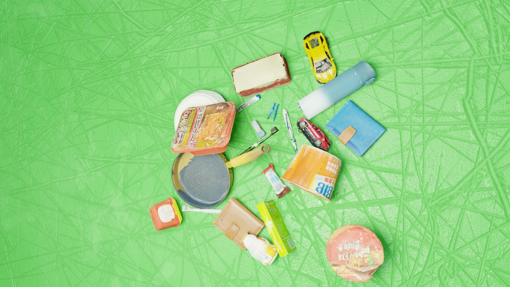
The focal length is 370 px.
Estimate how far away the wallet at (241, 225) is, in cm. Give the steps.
Edge pixels: (224, 207), (257, 235)
True size ≈ 13.0 cm
Size in the image = √((257 − 224)² + (235 − 207)²) = 43 px
Depth = focal length × true size ÷ size in the image = 370 × 13.0 ÷ 43 = 111.9 cm
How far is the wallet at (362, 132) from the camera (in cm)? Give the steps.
Edge pixels: (337, 111), (373, 143)
True size ≈ 13.2 cm
Size in the image = √((373 − 337)² + (143 − 111)²) = 48 px
Depth = focal length × true size ÷ size in the image = 370 × 13.2 ÷ 48 = 101.8 cm
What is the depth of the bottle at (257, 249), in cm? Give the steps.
Edge pixels: (243, 237), (275, 258)
True size ≈ 11.0 cm
Size in the image = √((275 − 243)² + (258 − 237)²) = 38 px
Depth = focal length × true size ÷ size in the image = 370 × 11.0 ÷ 38 = 107.1 cm
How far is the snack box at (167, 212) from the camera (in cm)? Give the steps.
Edge pixels: (166, 199), (175, 226)
True size ≈ 9.1 cm
Size in the image = √((175 − 166)² + (226 − 199)²) = 28 px
Depth = focal length × true size ÷ size in the image = 370 × 9.1 ÷ 28 = 120.2 cm
